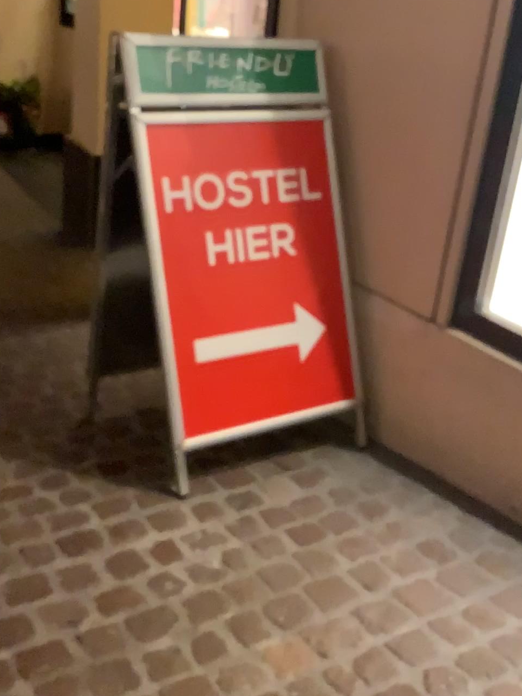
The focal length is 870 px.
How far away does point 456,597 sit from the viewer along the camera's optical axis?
6.26ft

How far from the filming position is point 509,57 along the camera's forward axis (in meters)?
2.04

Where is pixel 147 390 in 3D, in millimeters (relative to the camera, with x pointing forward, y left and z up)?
(2839, 369, -138)

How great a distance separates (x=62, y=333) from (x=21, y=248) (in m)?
1.12

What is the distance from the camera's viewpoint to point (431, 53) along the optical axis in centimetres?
222

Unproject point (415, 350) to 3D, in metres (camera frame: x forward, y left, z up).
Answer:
(2.44, -0.43, 0.00)

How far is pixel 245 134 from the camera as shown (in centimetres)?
233

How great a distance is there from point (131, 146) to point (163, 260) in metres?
0.30

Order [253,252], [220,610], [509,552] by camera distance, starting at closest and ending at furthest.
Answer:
[220,610], [509,552], [253,252]

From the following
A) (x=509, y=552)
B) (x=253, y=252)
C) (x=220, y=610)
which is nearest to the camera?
(x=220, y=610)

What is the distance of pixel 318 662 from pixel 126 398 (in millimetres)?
1289

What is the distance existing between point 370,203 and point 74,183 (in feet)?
8.30

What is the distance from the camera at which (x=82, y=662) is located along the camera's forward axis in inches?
67.2

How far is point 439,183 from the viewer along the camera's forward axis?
7.49ft

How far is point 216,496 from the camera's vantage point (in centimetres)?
230

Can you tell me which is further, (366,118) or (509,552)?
(366,118)

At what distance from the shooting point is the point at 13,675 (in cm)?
167

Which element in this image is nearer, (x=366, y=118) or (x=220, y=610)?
(x=220, y=610)

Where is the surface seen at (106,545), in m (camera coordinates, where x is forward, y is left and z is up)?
(2.08, 0.36, -0.46)

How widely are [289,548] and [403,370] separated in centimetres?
67

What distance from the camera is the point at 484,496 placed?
2298 millimetres

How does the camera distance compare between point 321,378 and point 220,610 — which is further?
point 321,378

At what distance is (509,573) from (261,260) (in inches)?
39.9
